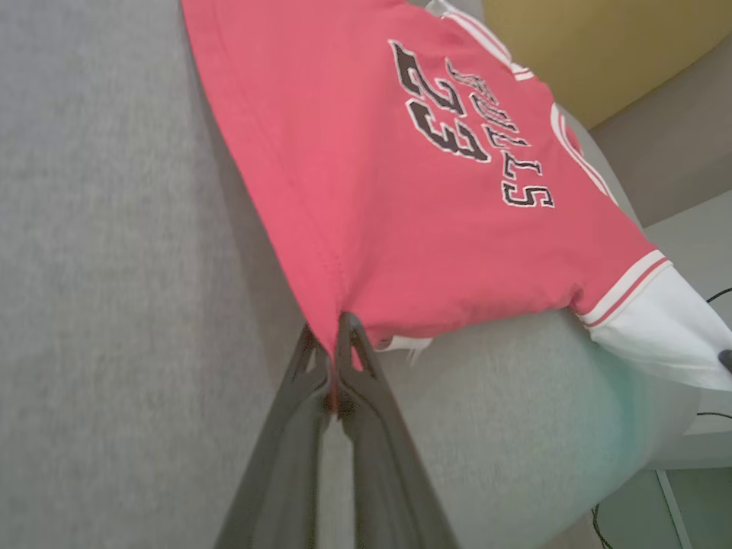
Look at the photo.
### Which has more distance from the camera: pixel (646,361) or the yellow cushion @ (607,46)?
yellow cushion @ (607,46)

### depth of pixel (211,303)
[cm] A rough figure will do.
14

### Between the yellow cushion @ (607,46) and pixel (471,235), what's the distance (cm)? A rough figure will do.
63

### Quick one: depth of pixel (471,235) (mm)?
237

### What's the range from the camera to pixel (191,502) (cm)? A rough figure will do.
12

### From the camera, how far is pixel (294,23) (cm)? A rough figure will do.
22

